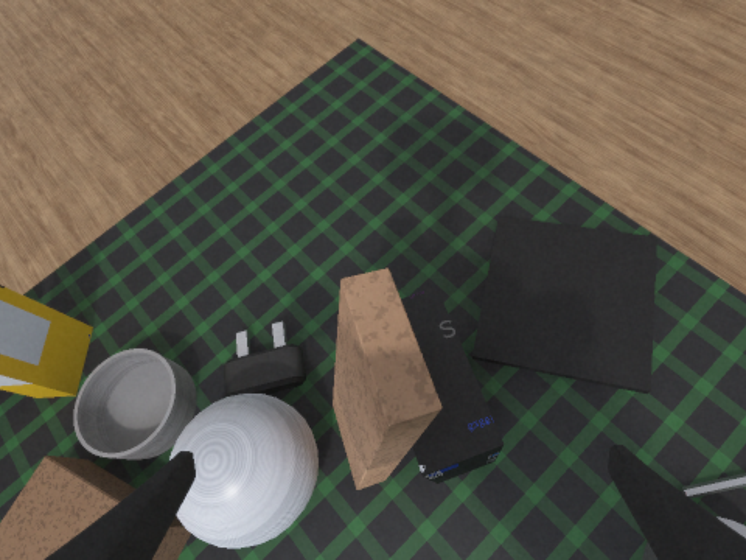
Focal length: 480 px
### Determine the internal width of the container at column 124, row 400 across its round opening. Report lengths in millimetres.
53

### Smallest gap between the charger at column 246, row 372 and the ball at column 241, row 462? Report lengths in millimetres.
12

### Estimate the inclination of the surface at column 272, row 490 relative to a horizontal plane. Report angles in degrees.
50

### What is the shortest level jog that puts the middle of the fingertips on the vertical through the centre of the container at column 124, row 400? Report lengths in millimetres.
168

